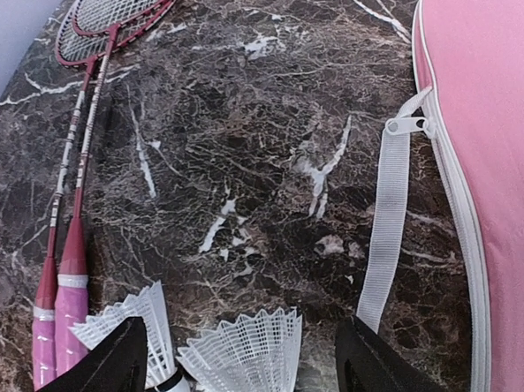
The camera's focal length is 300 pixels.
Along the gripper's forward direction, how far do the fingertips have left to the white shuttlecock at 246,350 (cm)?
The white shuttlecock at 246,350: 2.5 cm.
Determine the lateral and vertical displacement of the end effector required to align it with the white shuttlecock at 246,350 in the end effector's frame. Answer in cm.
You'd move 0.3 cm right and 5.0 cm down.
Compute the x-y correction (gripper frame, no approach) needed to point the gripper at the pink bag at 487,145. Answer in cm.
The gripper should go 14.3 cm right and 4.8 cm up.
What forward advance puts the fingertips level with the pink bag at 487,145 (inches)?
It's 2.7 in.
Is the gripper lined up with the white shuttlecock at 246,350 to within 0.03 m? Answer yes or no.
no
